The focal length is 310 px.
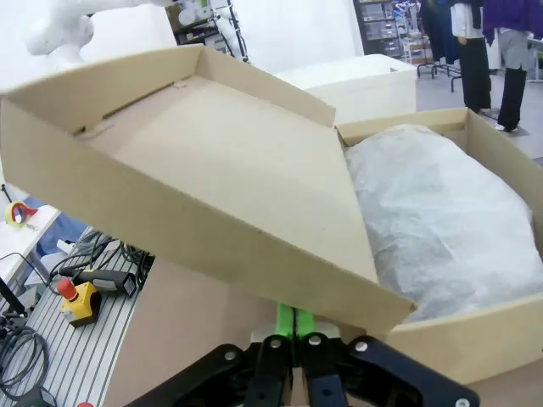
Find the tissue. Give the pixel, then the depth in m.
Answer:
(433,213), 0.261 m

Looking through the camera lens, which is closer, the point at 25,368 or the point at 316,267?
the point at 316,267

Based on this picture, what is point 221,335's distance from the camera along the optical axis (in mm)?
331

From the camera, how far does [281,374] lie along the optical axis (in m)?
0.087

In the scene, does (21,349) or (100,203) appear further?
(21,349)

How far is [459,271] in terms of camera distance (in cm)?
20.0

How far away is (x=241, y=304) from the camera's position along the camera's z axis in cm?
36.3

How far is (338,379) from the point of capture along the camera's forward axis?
83 millimetres

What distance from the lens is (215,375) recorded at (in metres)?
0.088

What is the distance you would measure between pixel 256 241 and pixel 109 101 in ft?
0.443

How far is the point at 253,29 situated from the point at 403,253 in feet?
6.628

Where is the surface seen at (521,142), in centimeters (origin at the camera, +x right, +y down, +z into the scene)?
(218.8, -60.5, 199.6)

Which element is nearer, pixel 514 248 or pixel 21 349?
pixel 514 248

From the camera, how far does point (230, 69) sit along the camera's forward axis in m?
0.381

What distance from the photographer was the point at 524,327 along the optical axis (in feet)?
0.476

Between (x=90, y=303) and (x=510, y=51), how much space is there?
3.081 meters

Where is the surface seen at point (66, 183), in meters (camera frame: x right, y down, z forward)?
(-0.072, -0.010, 0.092)

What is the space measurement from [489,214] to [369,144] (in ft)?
0.653
